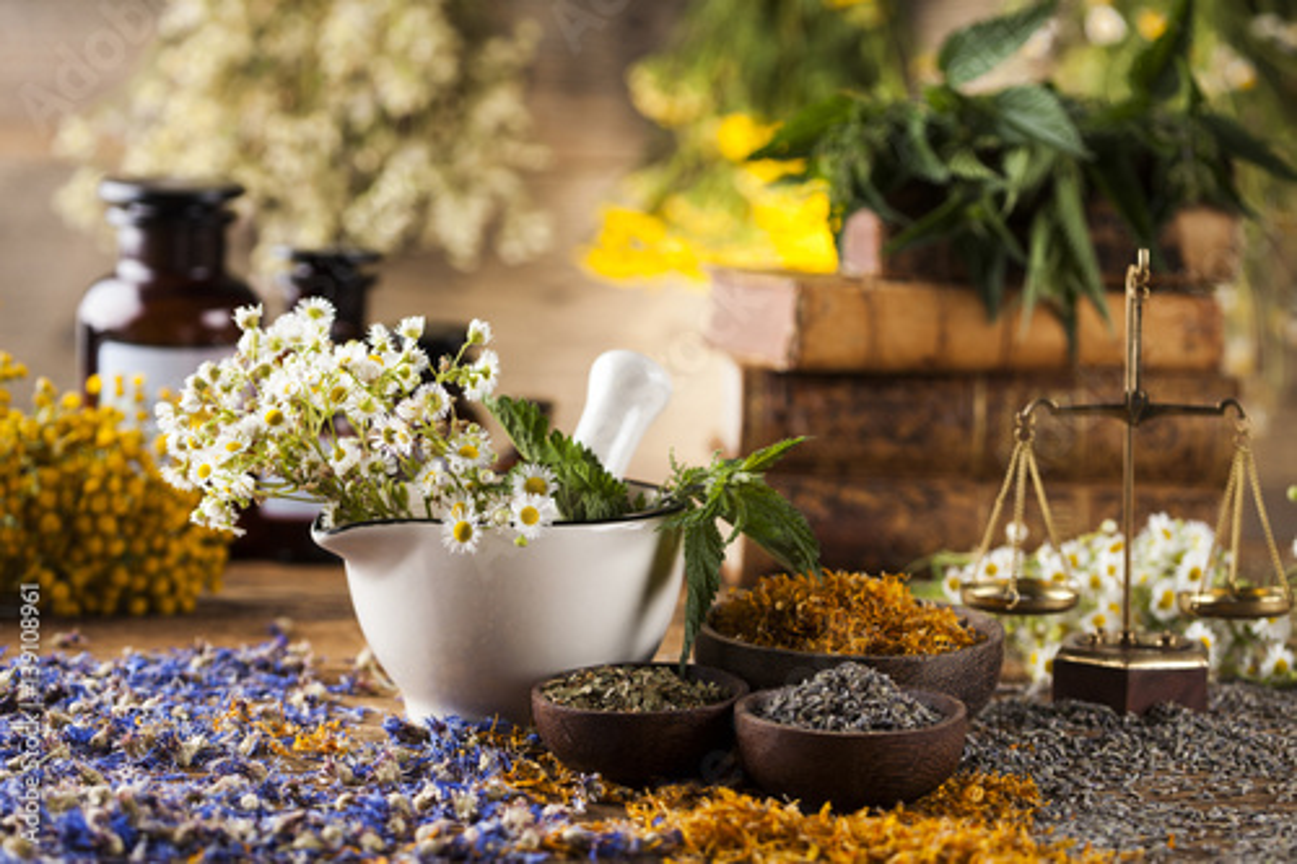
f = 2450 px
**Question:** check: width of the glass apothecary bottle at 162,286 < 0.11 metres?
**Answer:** Yep.

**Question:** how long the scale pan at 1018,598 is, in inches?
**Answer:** 1.7 inches.

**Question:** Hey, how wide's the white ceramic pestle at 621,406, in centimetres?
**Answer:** 2.6 centimetres.

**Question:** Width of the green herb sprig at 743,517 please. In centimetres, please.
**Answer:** 6.0 centimetres.

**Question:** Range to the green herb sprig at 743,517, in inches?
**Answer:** 33.4 inches.

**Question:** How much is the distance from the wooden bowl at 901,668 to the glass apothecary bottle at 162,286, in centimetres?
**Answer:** 42.6 centimetres.

